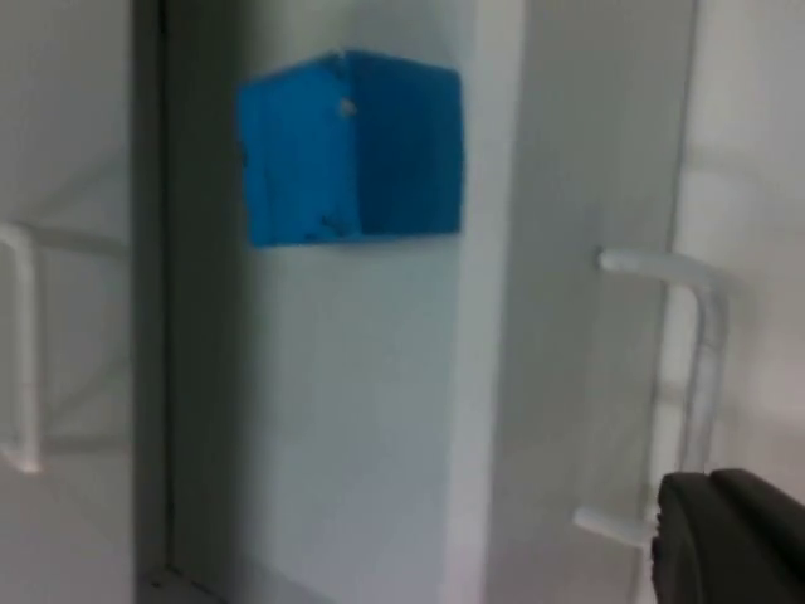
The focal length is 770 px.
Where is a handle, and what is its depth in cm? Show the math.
Position in the image: (23, 453)
Endpoints: (21, 227), (21, 471)
Apparent size = 471 - 227 = 244 px
True size ~ 7.4 cm
Distance = focal length * true size / apparent size = 770 * 7.4 / 244 = 23.4 cm
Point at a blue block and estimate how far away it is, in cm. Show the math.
Position in the image: (354, 135)
Endpoints: (346, 53), (357, 240)
Apparent size = sqrt((357 - 346)**2 + (240 - 53)**2) = 187 px
True size ~ 5.1 cm
Distance = focal length * true size / apparent size = 770 * 5.1 / 187 = 21.0 cm
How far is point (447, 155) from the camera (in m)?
0.239
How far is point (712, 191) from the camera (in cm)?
18.9
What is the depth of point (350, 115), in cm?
21.4
